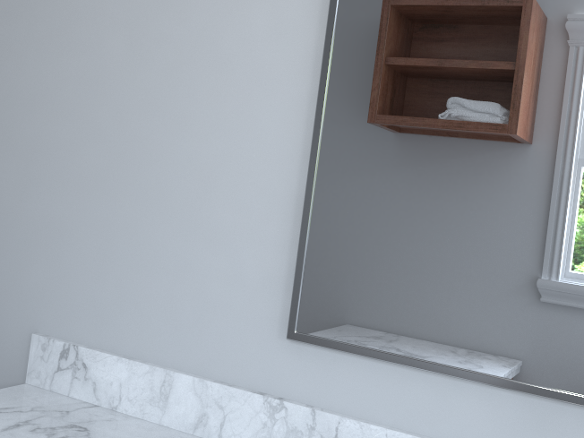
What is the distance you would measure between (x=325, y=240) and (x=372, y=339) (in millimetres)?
192

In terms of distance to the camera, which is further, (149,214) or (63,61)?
(63,61)

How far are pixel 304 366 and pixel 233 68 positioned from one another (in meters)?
0.59

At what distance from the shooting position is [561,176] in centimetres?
126

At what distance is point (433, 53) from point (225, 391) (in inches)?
28.8

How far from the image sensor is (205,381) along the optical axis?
154 cm

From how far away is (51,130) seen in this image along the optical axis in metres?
1.76

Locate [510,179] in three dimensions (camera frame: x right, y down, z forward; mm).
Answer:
(353, -64, 1291)

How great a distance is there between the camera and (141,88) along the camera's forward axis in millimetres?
1655

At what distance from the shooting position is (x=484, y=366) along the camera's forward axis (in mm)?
1303

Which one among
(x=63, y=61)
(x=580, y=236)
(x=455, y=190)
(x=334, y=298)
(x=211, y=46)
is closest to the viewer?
(x=580, y=236)

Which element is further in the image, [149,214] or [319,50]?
[149,214]

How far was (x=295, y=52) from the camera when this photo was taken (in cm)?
150

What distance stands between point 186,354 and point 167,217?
0.28 meters

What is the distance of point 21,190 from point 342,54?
83 cm

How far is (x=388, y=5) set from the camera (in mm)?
1390

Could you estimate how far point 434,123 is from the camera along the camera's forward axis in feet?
4.42

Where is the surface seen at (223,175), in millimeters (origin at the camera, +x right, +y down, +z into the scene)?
(-135, -87, 1560)

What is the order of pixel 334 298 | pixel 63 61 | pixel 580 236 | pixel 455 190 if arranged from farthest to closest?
pixel 63 61 > pixel 334 298 > pixel 455 190 > pixel 580 236

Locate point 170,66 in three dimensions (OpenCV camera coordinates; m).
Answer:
(-0.25, -0.31, 1.62)

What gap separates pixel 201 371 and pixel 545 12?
91 cm

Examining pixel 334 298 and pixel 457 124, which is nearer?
pixel 457 124

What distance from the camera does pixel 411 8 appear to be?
54.0 inches
